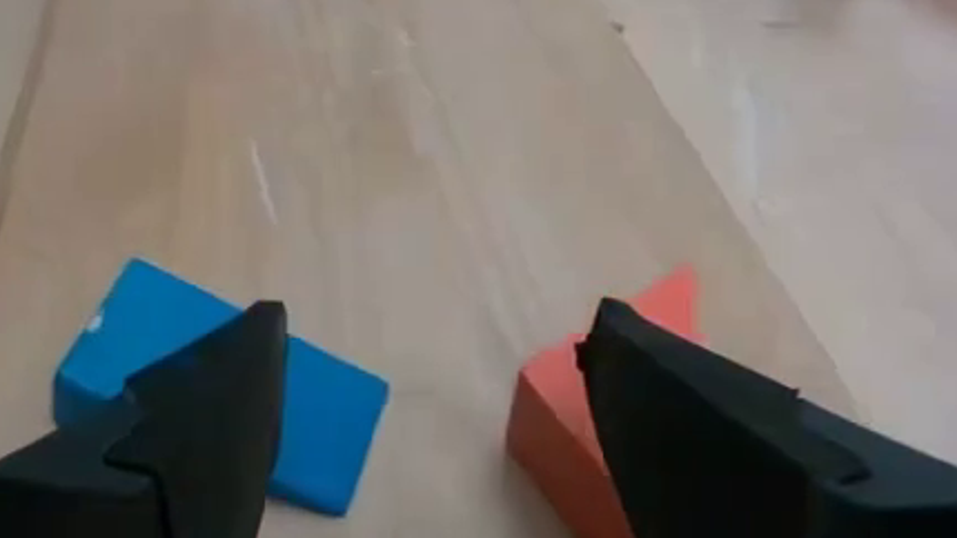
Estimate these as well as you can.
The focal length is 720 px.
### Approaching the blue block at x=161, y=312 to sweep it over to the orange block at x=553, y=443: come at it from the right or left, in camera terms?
Left.

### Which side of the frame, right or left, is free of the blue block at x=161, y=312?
Right.

